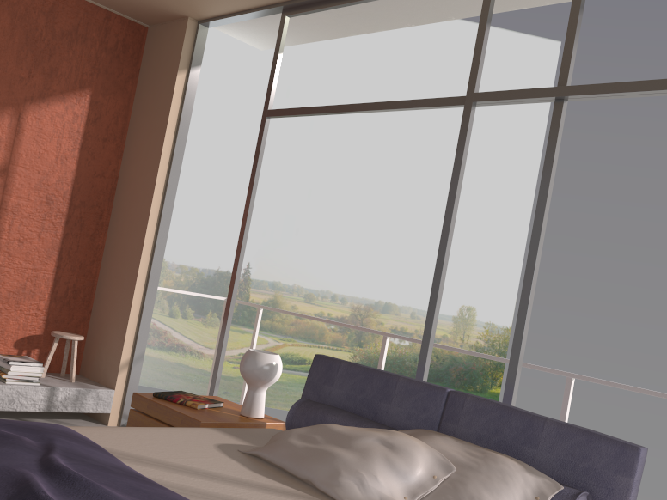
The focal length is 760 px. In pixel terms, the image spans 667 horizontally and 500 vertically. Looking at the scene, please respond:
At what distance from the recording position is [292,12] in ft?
17.0

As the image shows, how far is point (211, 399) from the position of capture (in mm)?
4089

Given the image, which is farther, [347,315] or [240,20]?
[347,315]

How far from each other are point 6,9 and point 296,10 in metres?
2.11

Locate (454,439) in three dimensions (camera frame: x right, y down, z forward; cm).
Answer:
(47, 74, 296)

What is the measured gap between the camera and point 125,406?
5716 millimetres

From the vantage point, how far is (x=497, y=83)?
23646 millimetres

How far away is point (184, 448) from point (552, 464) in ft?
4.59

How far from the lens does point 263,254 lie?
22.7 m

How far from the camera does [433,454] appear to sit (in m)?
2.79

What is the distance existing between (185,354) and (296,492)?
20.3 m

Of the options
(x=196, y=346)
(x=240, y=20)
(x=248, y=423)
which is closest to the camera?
(x=248, y=423)

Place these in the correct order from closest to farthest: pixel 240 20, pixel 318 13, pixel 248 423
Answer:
pixel 248 423
pixel 318 13
pixel 240 20

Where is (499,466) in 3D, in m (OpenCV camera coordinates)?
(0.59, 0.77, 2.71)

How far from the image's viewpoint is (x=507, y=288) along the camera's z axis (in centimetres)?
2340

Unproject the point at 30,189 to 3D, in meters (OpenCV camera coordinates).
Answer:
(-2.26, -0.45, 5.68)

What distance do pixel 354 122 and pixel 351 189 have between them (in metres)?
2.04

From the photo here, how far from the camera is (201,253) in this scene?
22.5 m

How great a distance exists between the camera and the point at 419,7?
191 inches

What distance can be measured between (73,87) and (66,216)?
39.2 inches

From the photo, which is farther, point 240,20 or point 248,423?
point 240,20

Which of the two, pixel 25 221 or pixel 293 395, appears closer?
pixel 25 221

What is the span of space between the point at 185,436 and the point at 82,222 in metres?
3.29
